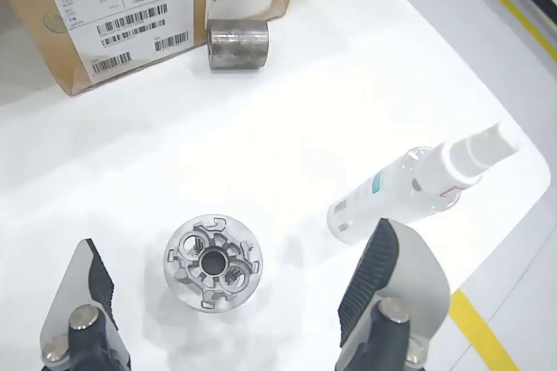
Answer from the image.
**Question:** What would you say the width of the dull metal cylinder is?
**Answer:** 0.054 m

**Question:** What is the depth value of the dull metal cylinder?
**Answer:** 0.235 m

**Question:** how far between the dull metal cylinder at (237, 46) and the white bottle at (402, 189)
**Answer:** 0.182 m

